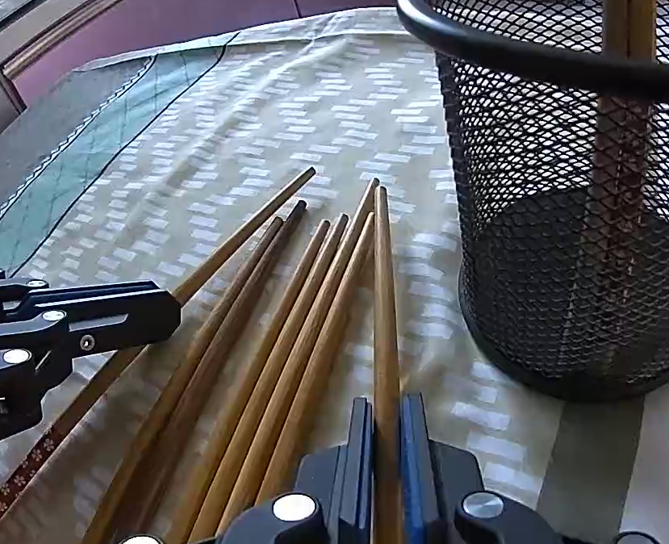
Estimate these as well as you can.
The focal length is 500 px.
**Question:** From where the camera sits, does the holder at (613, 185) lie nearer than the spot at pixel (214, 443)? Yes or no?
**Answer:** Yes

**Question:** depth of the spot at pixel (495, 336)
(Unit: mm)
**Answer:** About 127 millimetres

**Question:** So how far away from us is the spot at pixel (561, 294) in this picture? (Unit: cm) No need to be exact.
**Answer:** About 10 centimetres

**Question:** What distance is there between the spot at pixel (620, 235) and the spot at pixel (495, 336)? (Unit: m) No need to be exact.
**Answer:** About 0.06 metres

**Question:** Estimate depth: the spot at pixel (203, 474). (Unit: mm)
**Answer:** About 130 millimetres

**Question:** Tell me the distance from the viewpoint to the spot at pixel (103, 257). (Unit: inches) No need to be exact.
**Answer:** About 9 inches

